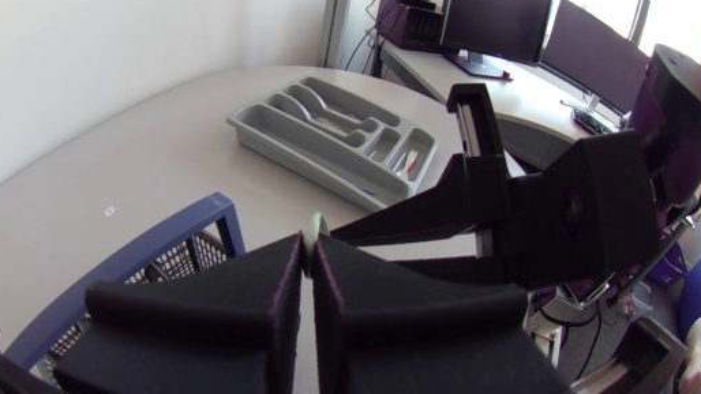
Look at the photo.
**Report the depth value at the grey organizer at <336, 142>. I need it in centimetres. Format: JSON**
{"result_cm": 54.5}

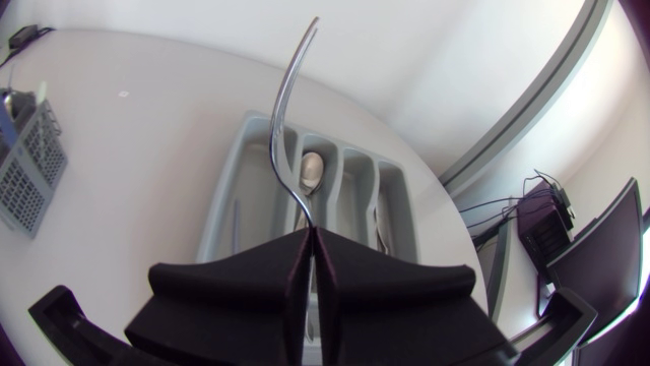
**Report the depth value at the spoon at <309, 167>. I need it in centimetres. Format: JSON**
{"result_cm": 34.6}

